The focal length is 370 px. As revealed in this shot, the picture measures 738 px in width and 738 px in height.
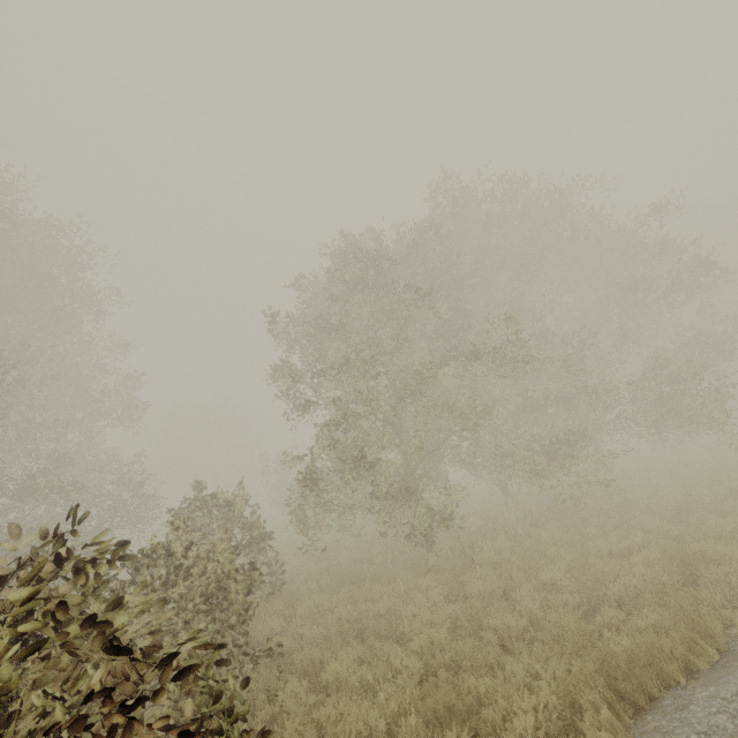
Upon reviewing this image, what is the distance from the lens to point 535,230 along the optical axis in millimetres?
17109

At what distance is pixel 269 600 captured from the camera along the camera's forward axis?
10133 mm

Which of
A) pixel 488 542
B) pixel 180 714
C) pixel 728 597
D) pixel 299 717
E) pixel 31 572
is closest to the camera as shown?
pixel 31 572

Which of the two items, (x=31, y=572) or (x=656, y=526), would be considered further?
(x=656, y=526)

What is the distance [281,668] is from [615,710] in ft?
17.0

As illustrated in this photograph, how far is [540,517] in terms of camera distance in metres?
12.1

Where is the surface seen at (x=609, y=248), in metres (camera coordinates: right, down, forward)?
(10.91, -5.47, 16.75)

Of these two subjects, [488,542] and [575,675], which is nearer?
[575,675]

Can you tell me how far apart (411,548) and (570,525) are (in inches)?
195

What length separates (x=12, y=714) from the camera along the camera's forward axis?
2455 millimetres

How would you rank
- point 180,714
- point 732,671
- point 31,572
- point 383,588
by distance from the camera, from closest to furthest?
1. point 31,572
2. point 732,671
3. point 180,714
4. point 383,588

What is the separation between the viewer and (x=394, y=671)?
6.02m

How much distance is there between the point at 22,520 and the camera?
13.1 metres

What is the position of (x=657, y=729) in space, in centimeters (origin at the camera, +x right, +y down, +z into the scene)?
(282, 352, 361)

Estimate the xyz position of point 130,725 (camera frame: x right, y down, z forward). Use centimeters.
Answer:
(-136, 204, 211)

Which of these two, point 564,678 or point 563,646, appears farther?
point 563,646

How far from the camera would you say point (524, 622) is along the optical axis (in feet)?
19.9

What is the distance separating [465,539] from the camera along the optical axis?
37.9 feet

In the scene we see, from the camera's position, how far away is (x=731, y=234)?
29.3m

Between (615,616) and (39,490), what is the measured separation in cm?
1685

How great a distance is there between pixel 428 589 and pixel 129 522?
16.6 metres

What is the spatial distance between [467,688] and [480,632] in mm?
1706

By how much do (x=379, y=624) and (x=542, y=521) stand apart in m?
6.93
